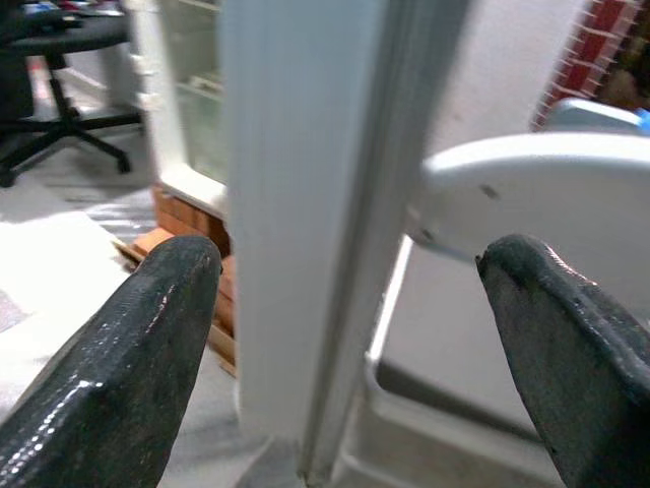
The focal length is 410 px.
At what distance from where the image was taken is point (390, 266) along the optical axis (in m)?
0.263

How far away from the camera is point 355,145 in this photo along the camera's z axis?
0.236 meters

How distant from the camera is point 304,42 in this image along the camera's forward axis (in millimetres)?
210

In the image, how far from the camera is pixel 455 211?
0.294 meters

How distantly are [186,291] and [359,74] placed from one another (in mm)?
173

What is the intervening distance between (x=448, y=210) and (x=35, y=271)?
1106 mm

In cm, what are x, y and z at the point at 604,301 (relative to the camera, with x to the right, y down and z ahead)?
(4.7, 1.0, 6.8)

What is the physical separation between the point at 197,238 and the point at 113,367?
40 mm

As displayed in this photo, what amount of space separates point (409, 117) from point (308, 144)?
6.9cm

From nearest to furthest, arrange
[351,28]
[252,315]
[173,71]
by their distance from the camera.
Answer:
1. [351,28]
2. [252,315]
3. [173,71]

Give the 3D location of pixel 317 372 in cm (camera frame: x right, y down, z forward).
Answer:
(-0.6, 11.7, 36.5)

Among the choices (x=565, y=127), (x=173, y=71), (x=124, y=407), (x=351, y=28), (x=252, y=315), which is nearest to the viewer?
(x=124, y=407)

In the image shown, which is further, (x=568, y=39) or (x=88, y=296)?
(x=88, y=296)

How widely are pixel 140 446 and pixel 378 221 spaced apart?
0.192 m

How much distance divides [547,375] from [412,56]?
0.154m

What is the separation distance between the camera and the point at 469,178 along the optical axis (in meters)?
0.255

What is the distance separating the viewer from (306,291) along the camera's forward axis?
32.1cm

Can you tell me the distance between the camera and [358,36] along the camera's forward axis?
20.3 cm

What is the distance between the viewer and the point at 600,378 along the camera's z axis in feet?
0.198

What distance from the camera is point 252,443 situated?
0.766 meters

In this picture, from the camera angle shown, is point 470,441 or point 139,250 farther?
point 139,250

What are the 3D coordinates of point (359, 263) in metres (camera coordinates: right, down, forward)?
(0.022, 0.015, 0.265)

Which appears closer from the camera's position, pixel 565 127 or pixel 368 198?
pixel 368 198
